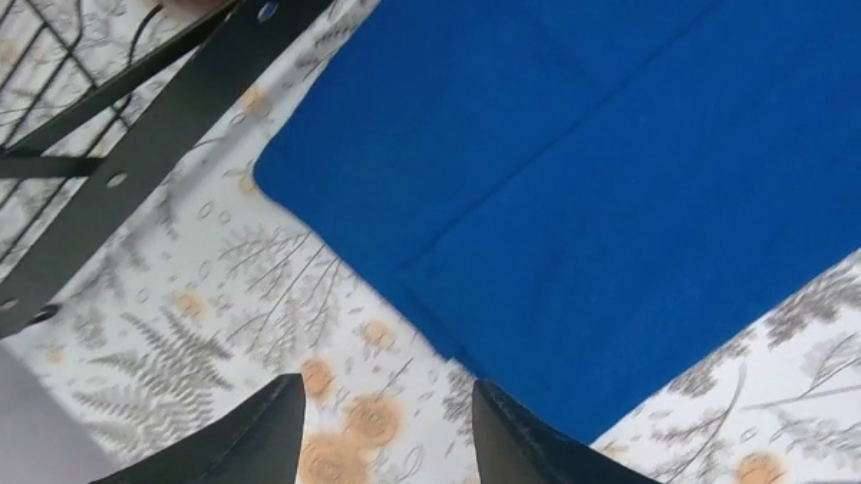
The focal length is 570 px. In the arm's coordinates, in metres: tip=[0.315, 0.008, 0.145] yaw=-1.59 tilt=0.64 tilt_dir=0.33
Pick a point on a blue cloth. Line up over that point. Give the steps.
Blue cloth: pixel (581, 173)
Spot straight below the gripper: (454, 288)
Offset right in the picture ~ 0.053 m
Offset up in the picture ~ 0.054 m
Picture right, in the arm's axes = (cos(yaw), sin(yaw)) = (cos(-1.59), sin(-1.59)) = (-0.019, -1.000)
Picture up, in the arm's axes = (-sin(yaw), cos(yaw)) = (1.000, -0.019)
Move = offset right * picture right + offset up * picture up = 0.053 * (-0.019, -1.000) + 0.054 * (1.000, -0.019) = (0.053, -0.054) m
Goal = tip + move = (0.315, 0.008) + (0.053, -0.054) = (0.368, -0.046) m
Length of the move = sqrt(0.053**2 + (-0.054)**2) = 0.076 m
Lined up before the move (within 0.02 m)? 0.076 >= 0.02, so no
